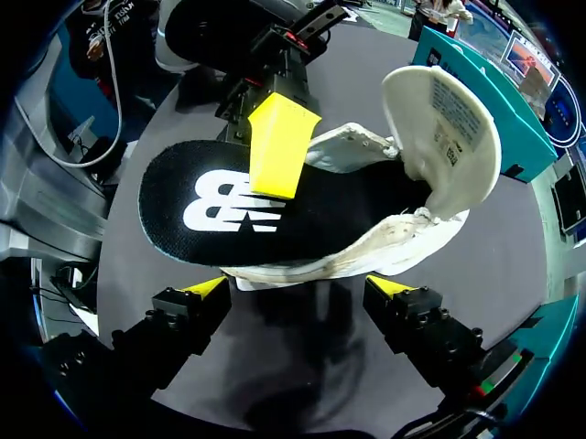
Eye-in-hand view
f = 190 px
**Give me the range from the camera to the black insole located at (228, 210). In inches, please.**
3.0 in

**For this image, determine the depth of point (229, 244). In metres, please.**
0.073 m

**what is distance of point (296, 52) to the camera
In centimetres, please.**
8.3 cm

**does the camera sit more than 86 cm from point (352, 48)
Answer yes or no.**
No

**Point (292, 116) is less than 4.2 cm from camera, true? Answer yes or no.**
No

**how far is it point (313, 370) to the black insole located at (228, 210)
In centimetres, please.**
18.5 cm

